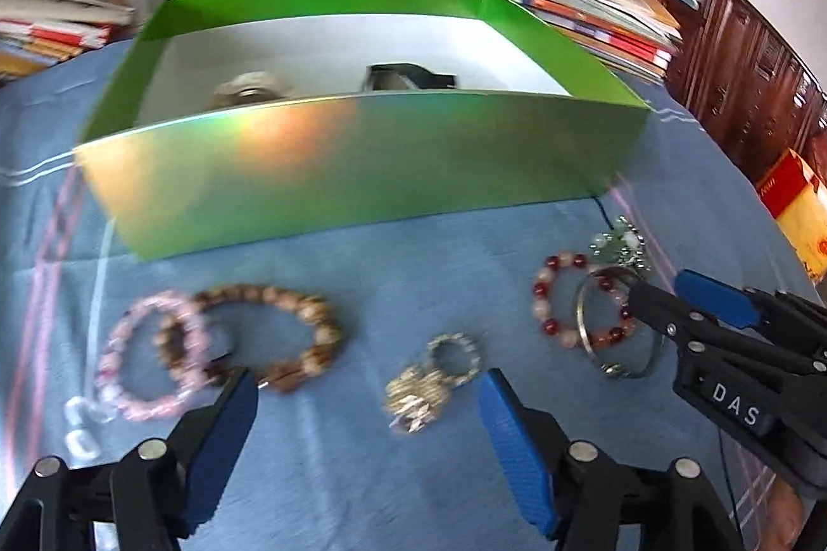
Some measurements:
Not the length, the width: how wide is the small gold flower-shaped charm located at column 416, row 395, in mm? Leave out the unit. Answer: 24
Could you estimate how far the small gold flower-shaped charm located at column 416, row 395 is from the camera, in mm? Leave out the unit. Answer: 131
